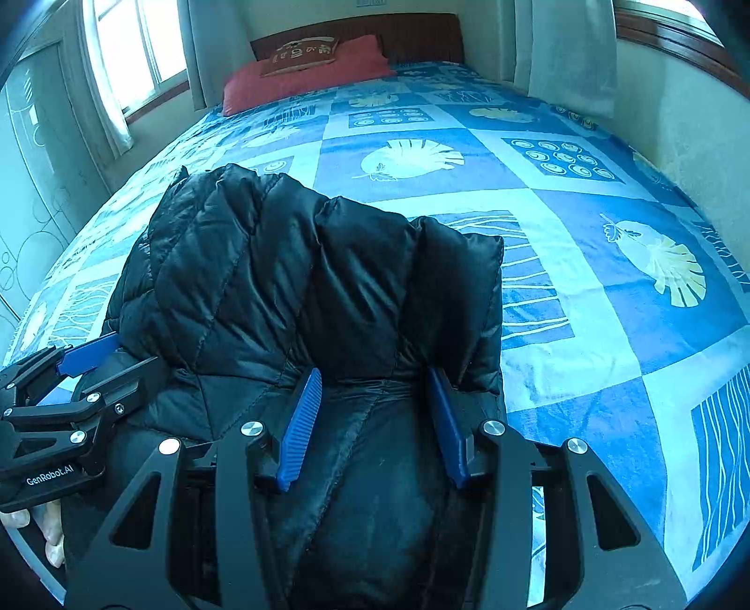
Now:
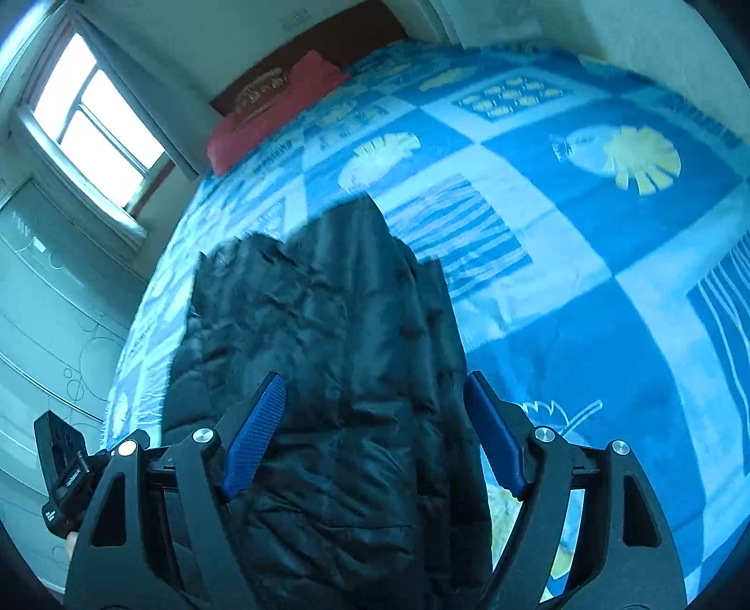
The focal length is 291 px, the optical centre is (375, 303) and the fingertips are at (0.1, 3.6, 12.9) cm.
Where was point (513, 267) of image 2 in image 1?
[555, 335]
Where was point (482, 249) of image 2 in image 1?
[524, 303]
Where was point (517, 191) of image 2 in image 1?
[568, 254]
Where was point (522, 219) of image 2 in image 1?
[570, 287]
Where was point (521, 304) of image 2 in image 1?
[556, 378]
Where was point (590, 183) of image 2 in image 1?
[633, 276]
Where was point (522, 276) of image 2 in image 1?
[562, 347]
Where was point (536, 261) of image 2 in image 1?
[577, 336]
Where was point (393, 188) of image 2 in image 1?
[429, 195]
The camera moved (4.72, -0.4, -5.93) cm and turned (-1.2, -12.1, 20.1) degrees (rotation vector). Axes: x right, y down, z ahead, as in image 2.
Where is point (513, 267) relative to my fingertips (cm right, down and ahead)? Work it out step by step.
Same point in image 1: (555, 335)
Lens distortion: too large to triangulate
Depth by eye ≈ 19.4 cm
Right of the camera ≈ 10.1 cm
Down from the camera ≈ -2.6 cm
Offset = (right, down, depth) − fingertips = (10.1, -2.6, 19.4) − (0.1, 3.6, 12.9) = (10.0, -6.2, 6.5) cm
Between the fingers? no
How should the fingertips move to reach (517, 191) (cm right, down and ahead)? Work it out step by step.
Same point in image 1: (568, 254)
Lens distortion: too large to triangulate
Depth by eye ≈ 22.6 cm
Right of the camera ≈ 12.8 cm
Down from the camera ≈ -10.2 cm
Offset = (right, down, depth) − fingertips = (12.8, -10.2, 22.6) − (0.1, 3.6, 12.9) = (12.7, -13.8, 9.7) cm
Between the fingers? no
